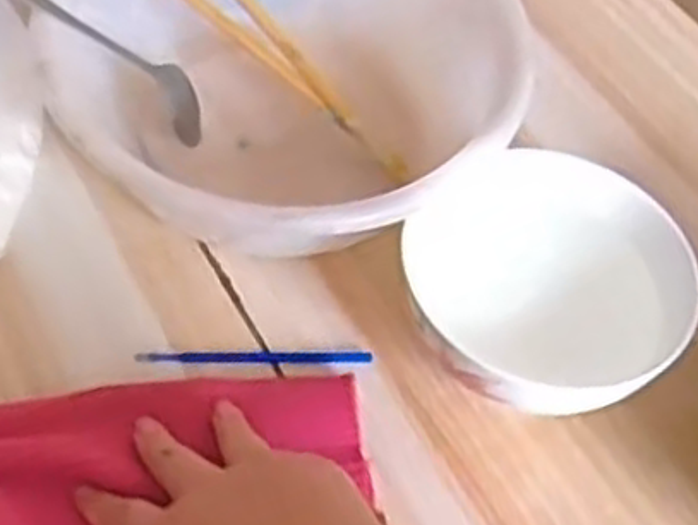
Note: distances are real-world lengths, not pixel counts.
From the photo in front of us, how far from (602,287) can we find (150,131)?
24.7 centimetres

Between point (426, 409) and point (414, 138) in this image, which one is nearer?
point (426, 409)

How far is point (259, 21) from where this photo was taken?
1.981 feet

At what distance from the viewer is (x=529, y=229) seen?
0.52 meters

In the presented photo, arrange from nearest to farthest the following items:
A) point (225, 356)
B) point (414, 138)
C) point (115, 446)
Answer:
1. point (115, 446)
2. point (225, 356)
3. point (414, 138)

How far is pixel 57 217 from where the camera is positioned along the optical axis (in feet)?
1.83

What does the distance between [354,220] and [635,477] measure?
0.17m

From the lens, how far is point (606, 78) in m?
0.68

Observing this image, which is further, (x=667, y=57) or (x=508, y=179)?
(x=667, y=57)

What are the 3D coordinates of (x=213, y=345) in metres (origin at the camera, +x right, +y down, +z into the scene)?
(-0.065, 0.040, 0.538)

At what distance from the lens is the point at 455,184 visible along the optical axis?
0.52 meters

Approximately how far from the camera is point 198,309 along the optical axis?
0.55 meters

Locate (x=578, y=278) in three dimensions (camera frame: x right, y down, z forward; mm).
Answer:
(102, 7, 526)

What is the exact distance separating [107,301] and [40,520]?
123mm

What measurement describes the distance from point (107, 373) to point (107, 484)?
63 millimetres

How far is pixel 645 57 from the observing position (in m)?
0.69

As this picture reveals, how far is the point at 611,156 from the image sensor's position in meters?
0.65

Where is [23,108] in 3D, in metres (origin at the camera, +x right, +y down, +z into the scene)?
(-0.168, -0.079, 0.566)

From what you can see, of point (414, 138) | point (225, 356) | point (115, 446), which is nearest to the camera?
point (115, 446)

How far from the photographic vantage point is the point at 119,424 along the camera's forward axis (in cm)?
49.7

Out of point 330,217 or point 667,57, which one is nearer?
point 330,217

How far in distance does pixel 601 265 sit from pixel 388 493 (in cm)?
14.2

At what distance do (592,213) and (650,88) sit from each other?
17.5 cm
